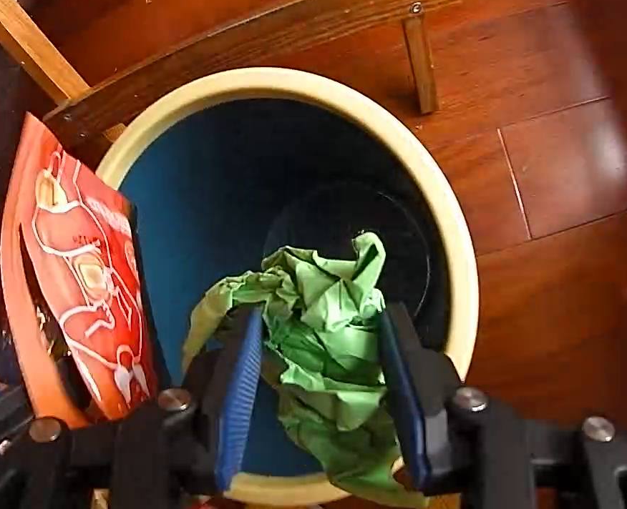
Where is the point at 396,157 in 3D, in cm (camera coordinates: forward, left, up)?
(19.5, -3.8, 4.4)

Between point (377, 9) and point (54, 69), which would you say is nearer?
point (377, 9)

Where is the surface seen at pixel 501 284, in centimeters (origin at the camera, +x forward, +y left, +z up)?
(42.0, -19.1, -3.4)

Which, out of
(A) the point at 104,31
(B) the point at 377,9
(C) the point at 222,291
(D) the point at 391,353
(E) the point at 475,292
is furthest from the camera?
(A) the point at 104,31

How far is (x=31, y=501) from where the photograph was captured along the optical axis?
5.2cm

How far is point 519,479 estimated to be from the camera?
0.058 m

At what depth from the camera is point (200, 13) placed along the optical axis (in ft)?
1.651

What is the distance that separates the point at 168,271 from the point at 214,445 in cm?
27.2

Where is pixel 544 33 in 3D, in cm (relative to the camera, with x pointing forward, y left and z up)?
(38.7, -25.6, 23.6)

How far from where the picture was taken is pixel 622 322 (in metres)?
0.384

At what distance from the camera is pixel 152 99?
0.362 meters

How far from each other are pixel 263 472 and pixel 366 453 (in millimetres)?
151

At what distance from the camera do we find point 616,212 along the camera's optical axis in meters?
0.380

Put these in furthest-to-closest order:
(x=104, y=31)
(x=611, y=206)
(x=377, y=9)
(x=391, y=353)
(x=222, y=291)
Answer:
(x=104, y=31), (x=611, y=206), (x=377, y=9), (x=222, y=291), (x=391, y=353)

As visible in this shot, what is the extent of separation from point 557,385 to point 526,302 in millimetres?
104

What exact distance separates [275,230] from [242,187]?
7.2cm

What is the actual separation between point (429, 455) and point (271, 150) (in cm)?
26.6

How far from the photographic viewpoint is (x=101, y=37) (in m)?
0.556

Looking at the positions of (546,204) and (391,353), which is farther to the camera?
(546,204)

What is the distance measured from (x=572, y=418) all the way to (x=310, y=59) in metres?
0.506

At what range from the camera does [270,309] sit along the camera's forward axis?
4.83 inches

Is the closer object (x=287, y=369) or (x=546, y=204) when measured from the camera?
(x=287, y=369)

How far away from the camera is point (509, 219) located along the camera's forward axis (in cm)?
41.4
